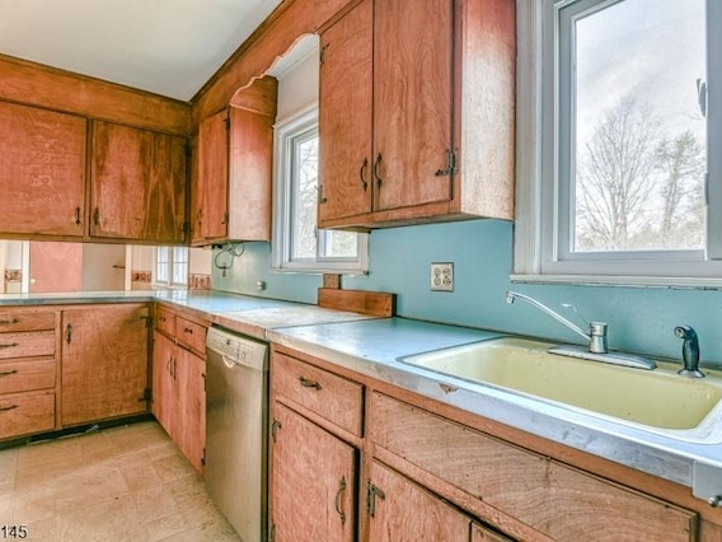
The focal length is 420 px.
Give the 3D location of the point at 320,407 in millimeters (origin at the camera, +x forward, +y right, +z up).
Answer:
(1223, -117, -398)

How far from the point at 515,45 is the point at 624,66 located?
349mm

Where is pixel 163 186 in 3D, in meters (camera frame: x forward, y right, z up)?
(3.38, -1.58, 0.68)

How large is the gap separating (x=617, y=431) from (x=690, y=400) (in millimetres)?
464

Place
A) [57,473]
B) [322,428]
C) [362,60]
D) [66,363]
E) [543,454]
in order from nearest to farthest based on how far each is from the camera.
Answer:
[543,454]
[322,428]
[362,60]
[57,473]
[66,363]

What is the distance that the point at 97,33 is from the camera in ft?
7.94

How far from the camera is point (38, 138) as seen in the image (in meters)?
2.86

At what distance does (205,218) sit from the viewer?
305cm

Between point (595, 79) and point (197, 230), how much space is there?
2795mm

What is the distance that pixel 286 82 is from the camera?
2.79m

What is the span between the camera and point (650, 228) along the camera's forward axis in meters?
1.20

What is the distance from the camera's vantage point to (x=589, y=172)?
1.33 m

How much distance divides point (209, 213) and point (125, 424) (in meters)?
1.54

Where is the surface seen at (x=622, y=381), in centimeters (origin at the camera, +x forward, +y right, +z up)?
(104, 65, -27)

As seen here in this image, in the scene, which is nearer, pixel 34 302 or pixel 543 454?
pixel 543 454

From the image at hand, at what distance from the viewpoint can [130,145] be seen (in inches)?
126

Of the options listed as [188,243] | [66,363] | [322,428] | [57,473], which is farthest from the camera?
[188,243]

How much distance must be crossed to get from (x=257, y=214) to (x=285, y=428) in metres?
1.76

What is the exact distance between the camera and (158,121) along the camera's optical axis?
331cm

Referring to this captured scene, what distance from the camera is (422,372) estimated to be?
36.7 inches

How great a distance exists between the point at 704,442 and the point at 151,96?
148 inches

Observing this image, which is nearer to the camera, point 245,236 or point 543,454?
point 543,454

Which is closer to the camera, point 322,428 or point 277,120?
point 322,428
